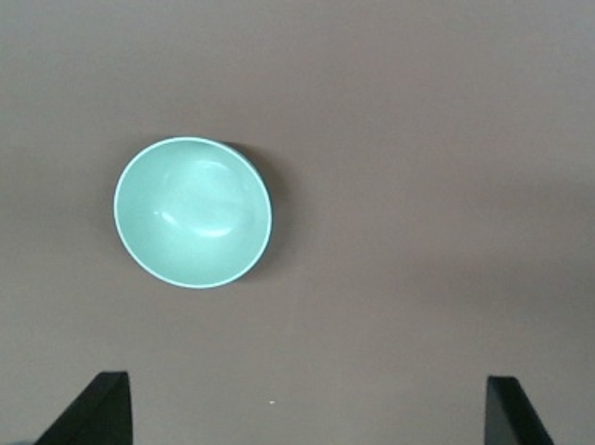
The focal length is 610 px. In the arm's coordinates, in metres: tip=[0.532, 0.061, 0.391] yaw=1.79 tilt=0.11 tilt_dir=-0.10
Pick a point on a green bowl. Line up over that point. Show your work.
Green bowl: at (191, 202)
Where the gripper would land: (351, 141)
Error right in the picture ≈ -0.150 m
Error up in the picture ≈ -0.056 m
Picture right, in the arm's axes = (cos(yaw), sin(yaw)) = (cos(1.79), sin(1.79)) = (-0.217, 0.976)
Picture up, in the arm's axes = (-sin(yaw), cos(yaw)) = (-0.976, -0.217)
Move = error right * picture right + error up * picture up = -0.150 * (-0.217, 0.976) + (-0.056) * (-0.976, -0.217) = (0.087, -0.134) m
New position = tip + move = (0.532, 0.061) + (0.087, -0.134) = (0.619, -0.073) m
Distance to move = sqrt(0.087^2 + (-0.134)^2) = 0.160 m
Lined up to begin with (within 0.02 m)? 0.160 >= 0.02, so no
